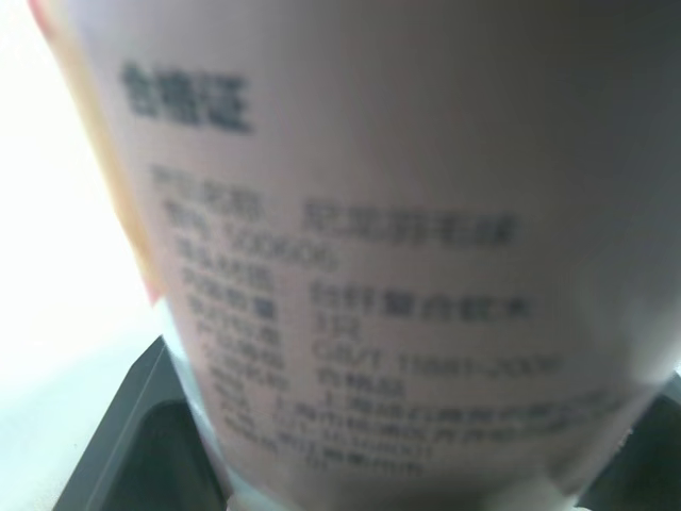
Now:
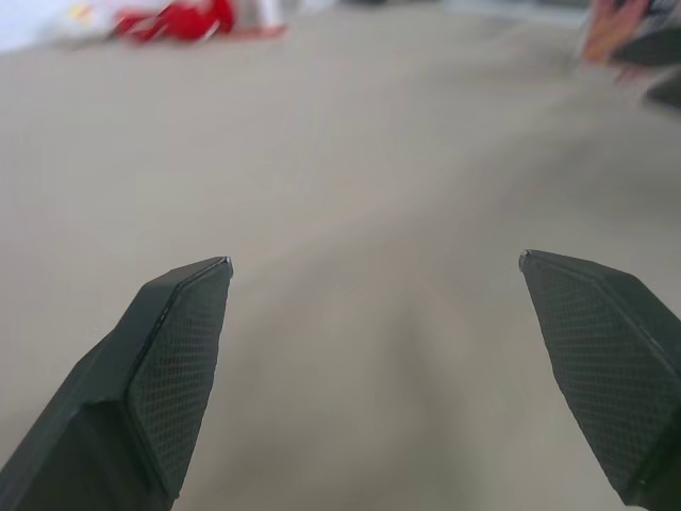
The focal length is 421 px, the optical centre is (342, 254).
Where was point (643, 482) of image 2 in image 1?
on the gripper
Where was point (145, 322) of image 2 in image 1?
on the gripper
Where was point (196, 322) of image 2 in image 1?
on the gripper
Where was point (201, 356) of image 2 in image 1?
on the gripper
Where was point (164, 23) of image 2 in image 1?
out of view
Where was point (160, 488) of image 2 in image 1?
on the gripper
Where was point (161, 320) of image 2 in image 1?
on the gripper
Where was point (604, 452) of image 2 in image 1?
on the gripper
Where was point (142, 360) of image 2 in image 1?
on the gripper
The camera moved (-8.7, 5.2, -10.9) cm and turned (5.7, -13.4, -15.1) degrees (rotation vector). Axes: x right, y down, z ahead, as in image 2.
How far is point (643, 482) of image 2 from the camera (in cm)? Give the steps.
In image 1: it moves with the camera, so can't triangulate
Depth by eye: about 6.2 cm
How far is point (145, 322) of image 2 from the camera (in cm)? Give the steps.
In image 1: it moves with the camera, so can't triangulate
Depth by eye: about 6.6 cm
